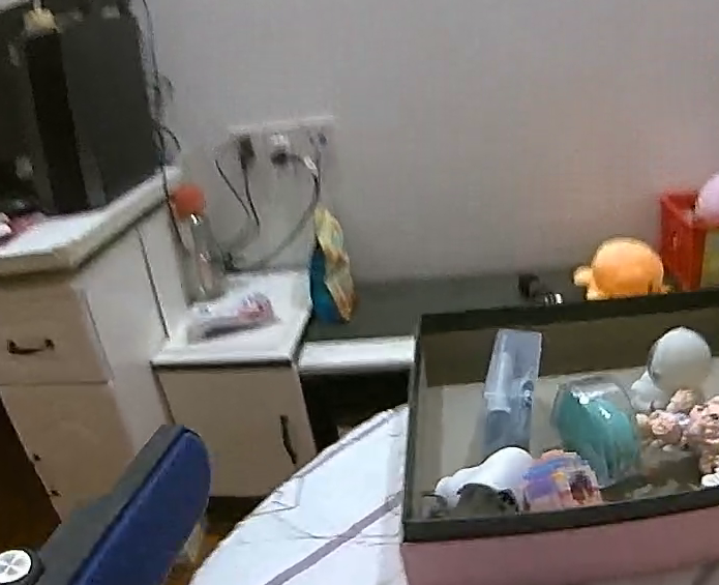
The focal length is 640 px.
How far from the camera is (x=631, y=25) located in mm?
1195

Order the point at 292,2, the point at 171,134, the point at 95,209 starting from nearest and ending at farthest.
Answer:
the point at 95,209
the point at 292,2
the point at 171,134

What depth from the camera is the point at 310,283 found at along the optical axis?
131.3 centimetres

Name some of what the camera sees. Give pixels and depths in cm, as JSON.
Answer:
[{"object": "pink box", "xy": [588, 564], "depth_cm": 29.0}]

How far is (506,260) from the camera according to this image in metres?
1.44

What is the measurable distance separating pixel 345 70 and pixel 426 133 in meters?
0.23

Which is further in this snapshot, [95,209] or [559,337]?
[95,209]

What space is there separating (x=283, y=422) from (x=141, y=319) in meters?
0.34

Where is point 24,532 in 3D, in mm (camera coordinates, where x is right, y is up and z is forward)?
(-868, -608, 1376)

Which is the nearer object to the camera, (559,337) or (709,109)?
(559,337)

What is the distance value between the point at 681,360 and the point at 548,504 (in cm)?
14.4

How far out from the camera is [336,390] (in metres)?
1.21

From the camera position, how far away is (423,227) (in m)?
1.44

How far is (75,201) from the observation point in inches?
45.11

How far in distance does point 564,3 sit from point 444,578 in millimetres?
1233

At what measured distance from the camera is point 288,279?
146.1 cm

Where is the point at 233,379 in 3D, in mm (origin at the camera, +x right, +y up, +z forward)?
(-242, -165, 1192)

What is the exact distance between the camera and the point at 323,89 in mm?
1340
